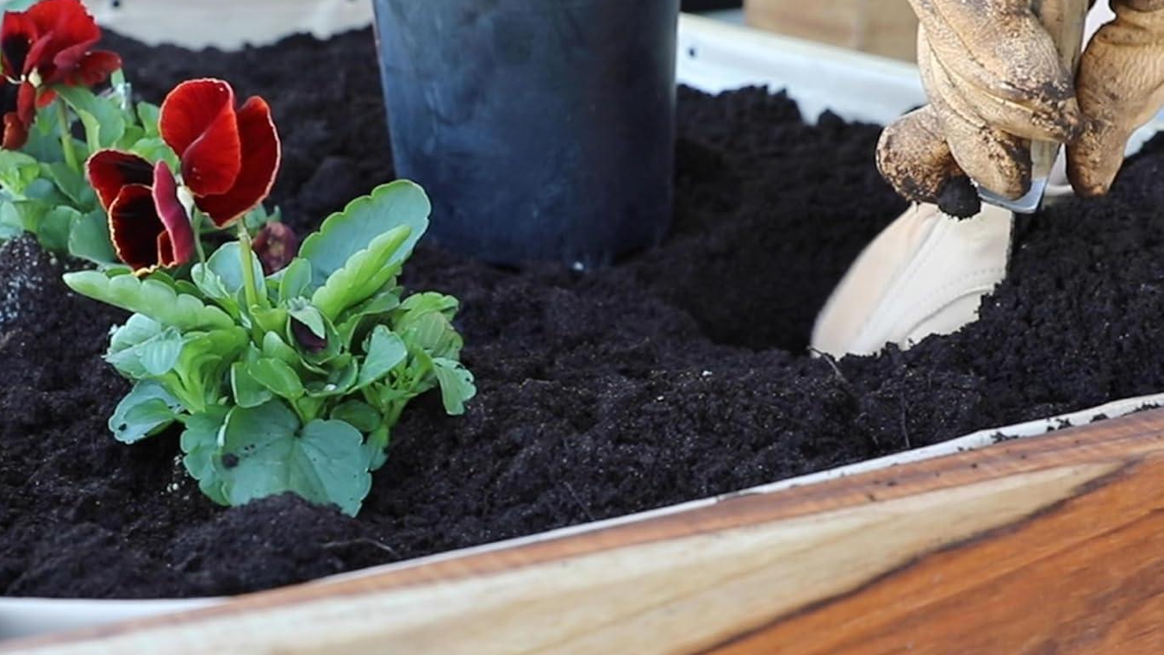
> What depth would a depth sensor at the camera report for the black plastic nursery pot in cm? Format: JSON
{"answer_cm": 104.2}
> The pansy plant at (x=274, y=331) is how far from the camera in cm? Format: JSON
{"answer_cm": 77.2}
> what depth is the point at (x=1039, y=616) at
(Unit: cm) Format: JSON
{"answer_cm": 69.5}
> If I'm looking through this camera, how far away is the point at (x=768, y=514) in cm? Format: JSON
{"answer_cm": 66.1}
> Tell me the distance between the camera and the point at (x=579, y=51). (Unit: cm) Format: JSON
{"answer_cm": 104.3}
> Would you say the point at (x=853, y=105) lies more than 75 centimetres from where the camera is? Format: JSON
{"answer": true}
